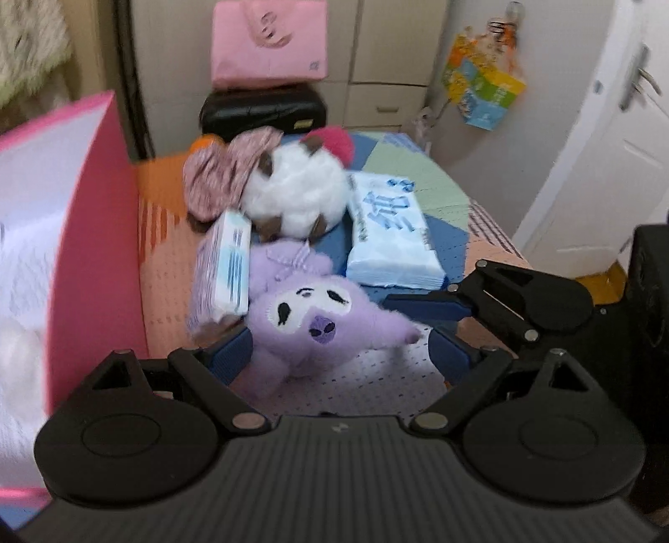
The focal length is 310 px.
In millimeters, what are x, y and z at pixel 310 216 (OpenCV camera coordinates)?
(-19, -29, 215)

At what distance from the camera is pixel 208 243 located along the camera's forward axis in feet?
0.628

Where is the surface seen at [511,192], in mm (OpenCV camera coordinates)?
(504, -191, 795)

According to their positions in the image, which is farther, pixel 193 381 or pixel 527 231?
pixel 527 231

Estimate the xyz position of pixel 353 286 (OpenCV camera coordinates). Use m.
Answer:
(0.009, 0.017, 0.184)

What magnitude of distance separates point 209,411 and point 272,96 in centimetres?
83.8

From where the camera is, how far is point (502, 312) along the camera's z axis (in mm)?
148

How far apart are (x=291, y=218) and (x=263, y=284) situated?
0.185 feet

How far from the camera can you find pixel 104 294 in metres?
0.122

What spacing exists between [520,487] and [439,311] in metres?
0.145

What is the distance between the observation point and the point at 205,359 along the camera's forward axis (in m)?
0.093

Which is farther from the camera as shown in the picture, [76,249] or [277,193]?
[277,193]

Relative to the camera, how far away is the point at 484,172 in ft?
2.918

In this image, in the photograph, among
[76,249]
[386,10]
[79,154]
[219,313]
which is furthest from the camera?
[386,10]

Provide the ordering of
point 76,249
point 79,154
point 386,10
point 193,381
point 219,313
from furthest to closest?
point 386,10
point 79,154
point 219,313
point 76,249
point 193,381

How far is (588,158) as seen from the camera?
60.9 centimetres

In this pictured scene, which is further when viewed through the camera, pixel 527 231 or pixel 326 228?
pixel 527 231

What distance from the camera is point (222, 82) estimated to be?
2.266 ft

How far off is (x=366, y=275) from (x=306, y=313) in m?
0.064

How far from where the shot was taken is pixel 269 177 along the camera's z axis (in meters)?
0.203

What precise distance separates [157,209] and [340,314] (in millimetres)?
202

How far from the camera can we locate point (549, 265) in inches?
39.21

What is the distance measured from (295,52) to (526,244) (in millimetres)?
885
